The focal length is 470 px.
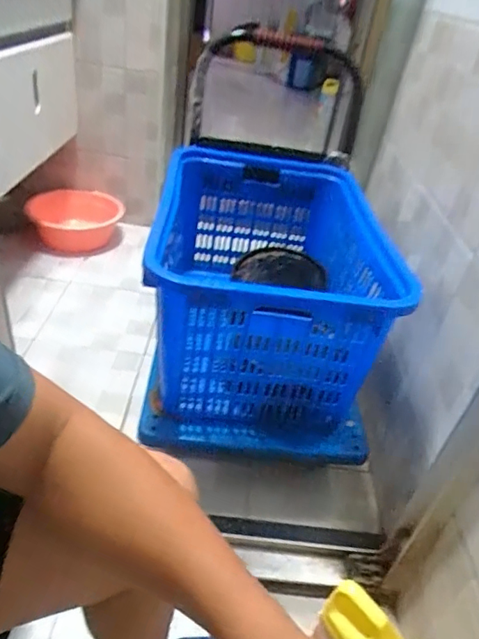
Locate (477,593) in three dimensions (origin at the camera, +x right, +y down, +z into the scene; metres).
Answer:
(0.329, 0.379, 0.656)

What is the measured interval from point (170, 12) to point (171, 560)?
1.960 meters

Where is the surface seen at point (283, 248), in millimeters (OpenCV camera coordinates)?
(119, -193, 1294)

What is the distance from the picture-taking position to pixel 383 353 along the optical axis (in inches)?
39.48

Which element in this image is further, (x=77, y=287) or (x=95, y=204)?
(x=95, y=204)

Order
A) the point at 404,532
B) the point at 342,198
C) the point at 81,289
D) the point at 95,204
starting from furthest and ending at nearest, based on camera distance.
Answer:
the point at 95,204, the point at 81,289, the point at 342,198, the point at 404,532

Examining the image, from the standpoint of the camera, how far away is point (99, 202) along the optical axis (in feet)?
5.975

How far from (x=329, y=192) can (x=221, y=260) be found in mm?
380

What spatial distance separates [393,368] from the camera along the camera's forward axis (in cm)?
100.0

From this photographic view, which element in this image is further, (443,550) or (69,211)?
(69,211)

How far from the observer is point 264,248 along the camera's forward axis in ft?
4.348

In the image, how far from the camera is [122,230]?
180.6 cm

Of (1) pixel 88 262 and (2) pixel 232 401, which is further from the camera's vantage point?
(1) pixel 88 262

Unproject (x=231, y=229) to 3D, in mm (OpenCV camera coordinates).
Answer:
(-23, -261, 1374)

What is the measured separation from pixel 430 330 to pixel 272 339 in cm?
33.5

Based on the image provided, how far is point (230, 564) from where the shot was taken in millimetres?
351

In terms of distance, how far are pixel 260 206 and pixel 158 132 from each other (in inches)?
32.72

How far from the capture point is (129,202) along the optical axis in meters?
1.935

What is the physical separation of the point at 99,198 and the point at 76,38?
550mm

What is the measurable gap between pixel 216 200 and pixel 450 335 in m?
0.752

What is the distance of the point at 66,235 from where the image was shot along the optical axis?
68.74 inches

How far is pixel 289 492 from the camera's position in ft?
3.421

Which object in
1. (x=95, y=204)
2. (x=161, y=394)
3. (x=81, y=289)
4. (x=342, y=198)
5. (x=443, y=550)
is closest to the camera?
(x=443, y=550)
